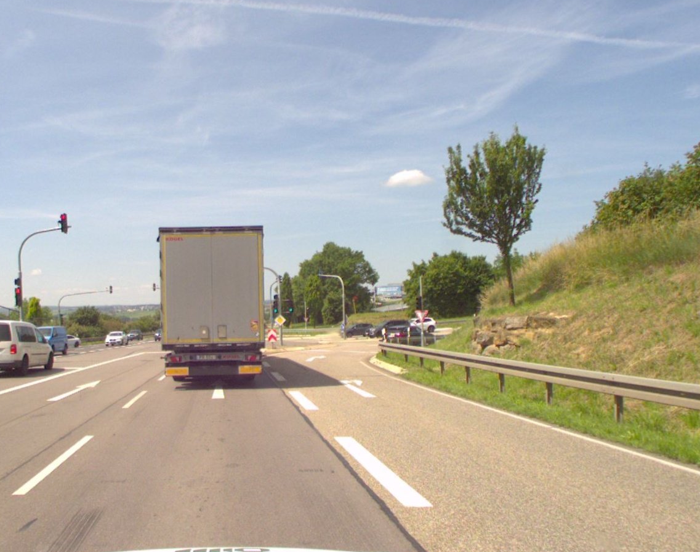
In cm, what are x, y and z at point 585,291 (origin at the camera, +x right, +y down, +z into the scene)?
(614, 50, 1840)

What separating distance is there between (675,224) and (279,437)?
1327cm

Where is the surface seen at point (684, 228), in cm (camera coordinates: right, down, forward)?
(758, -103, 1653)

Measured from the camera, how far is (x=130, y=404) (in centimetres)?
1131

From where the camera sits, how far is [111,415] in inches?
382

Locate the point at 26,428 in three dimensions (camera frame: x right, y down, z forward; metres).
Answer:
(-5.00, 2.31, 8.25)

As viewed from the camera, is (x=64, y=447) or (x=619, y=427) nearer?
(x=64, y=447)

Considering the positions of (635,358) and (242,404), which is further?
(635,358)

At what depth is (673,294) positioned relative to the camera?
14.7m

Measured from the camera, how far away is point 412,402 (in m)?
12.1

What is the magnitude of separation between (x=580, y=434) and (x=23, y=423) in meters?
8.35

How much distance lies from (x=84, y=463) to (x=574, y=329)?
13258 mm

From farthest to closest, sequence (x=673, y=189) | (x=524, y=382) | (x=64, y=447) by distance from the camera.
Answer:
(x=673, y=189)
(x=524, y=382)
(x=64, y=447)

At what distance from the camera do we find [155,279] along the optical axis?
1366 centimetres

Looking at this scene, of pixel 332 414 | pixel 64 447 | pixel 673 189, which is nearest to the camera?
pixel 64 447

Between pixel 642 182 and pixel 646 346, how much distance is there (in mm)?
9466

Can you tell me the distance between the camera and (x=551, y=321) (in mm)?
17462

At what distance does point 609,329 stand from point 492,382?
9.22 feet

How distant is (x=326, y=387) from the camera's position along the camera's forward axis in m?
14.9

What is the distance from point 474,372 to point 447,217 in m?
4.90

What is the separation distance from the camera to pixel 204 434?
8.14 m

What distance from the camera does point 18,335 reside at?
1726 centimetres

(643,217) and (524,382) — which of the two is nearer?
(524,382)
